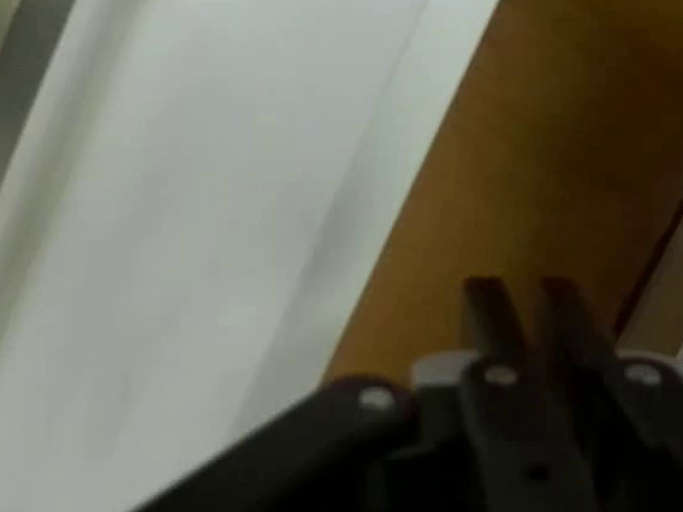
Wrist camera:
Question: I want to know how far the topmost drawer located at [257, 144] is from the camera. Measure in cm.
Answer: It's roughly 17.6 centimeters from the lens.

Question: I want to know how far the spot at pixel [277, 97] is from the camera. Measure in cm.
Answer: It's roughly 17.4 centimeters from the lens.

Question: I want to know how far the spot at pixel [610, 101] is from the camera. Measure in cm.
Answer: It's roughly 47.7 centimeters from the lens.

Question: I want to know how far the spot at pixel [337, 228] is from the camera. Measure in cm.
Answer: It's roughly 16.5 centimeters from the lens.

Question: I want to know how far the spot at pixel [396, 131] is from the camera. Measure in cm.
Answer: It's roughly 16.4 centimeters from the lens.

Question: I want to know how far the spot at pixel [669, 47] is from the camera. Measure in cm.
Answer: It's roughly 41.8 centimeters from the lens.

